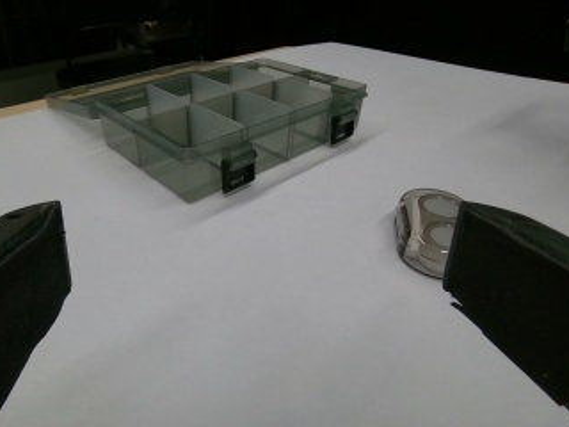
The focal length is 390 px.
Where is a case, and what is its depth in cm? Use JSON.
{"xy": [207, 121], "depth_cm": 28.5}
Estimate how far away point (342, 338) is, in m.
0.169
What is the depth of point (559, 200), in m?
0.261
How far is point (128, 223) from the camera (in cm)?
23.9
